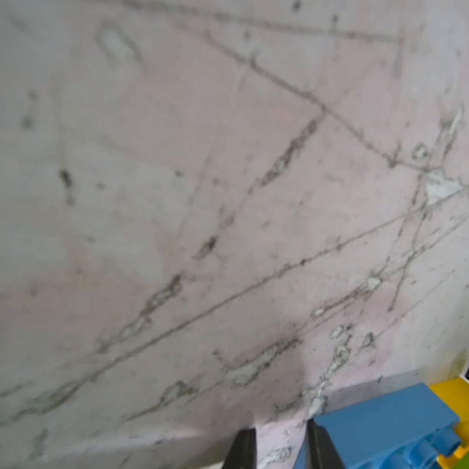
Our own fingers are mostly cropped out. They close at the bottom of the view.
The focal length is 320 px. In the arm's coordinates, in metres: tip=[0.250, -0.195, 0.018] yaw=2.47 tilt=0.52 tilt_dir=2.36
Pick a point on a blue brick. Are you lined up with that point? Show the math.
Blue brick: at (389, 433)
Spot straight below the gripper: (272, 430)
Offset right in the picture: about 0.037 m
Offset up in the picture: about -0.008 m
Picture right, in the arm's axes = (cos(yaw), sin(yaw)) = (cos(2.47), sin(2.47)) = (-0.783, 0.622)
Picture up, in the arm's axes = (-sin(yaw), cos(yaw)) = (-0.622, -0.783)
Move = offset right * picture right + offset up * picture up = 0.037 * (-0.783, 0.622) + (-0.008) * (-0.622, -0.783) = (-0.024, 0.029) m
Goal = tip + move = (0.250, -0.195) + (-0.024, 0.029) = (0.226, -0.166) m
Distance to move = sqrt((-0.024)^2 + 0.029^2) = 0.038 m
Lined up (within 0.02 m)? 0.038 >= 0.02, so no
